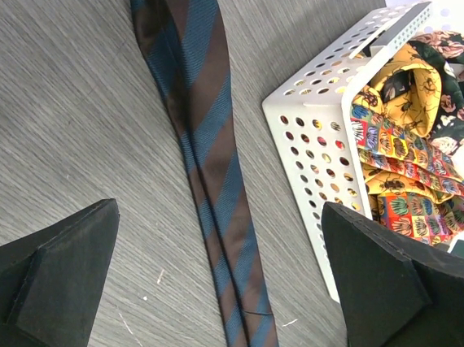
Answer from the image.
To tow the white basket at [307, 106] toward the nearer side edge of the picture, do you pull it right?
yes

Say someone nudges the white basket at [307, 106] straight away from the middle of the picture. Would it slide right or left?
right

